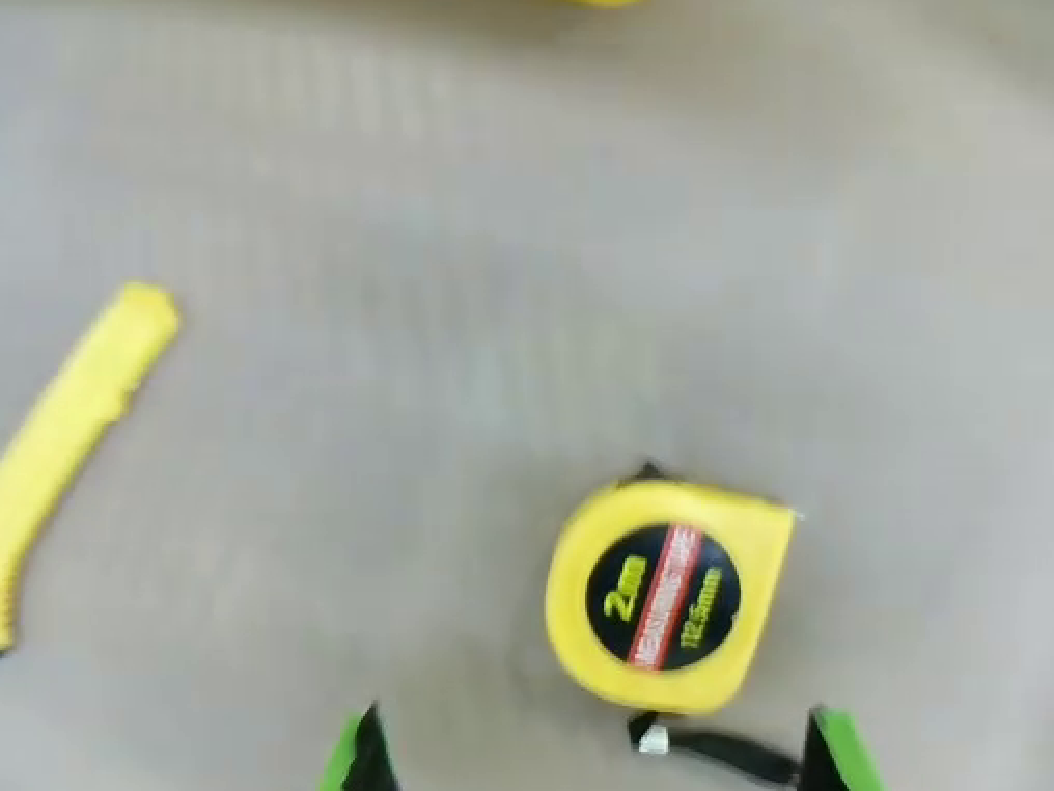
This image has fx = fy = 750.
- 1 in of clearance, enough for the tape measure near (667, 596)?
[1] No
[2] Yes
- 1
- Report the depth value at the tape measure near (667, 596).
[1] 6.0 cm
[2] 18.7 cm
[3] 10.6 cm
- 2
